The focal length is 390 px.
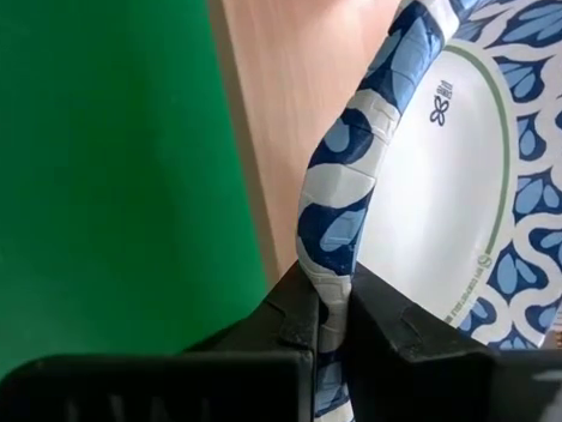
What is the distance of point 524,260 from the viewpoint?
175 mm

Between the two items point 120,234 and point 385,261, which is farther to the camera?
point 120,234

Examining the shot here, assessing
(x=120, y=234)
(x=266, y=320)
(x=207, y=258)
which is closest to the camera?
(x=266, y=320)

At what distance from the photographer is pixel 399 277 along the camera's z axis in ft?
0.51

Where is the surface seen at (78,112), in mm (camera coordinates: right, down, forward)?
(-133, -65, 260)

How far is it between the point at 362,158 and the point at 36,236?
23.6cm

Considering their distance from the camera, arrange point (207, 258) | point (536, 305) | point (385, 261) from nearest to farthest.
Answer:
point (385, 261)
point (536, 305)
point (207, 258)

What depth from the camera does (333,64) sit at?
0.662ft

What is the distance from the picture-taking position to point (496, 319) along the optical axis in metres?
0.17

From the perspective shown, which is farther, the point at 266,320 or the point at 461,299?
the point at 461,299

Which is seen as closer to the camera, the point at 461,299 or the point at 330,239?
the point at 330,239

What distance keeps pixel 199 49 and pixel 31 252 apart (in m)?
0.19

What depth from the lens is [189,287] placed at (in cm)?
30.7

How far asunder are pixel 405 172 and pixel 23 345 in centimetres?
24.1

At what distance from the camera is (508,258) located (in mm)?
177

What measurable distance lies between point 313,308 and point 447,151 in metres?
0.12

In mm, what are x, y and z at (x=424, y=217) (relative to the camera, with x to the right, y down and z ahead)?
(60, 3, 160)

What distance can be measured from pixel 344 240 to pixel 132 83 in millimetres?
255

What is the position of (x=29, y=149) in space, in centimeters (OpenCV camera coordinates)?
(-15.3, -3.8, 24.2)

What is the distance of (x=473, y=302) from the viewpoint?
178 millimetres

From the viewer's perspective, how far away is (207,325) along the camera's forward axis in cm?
31.6

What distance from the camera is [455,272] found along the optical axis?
0.572 feet
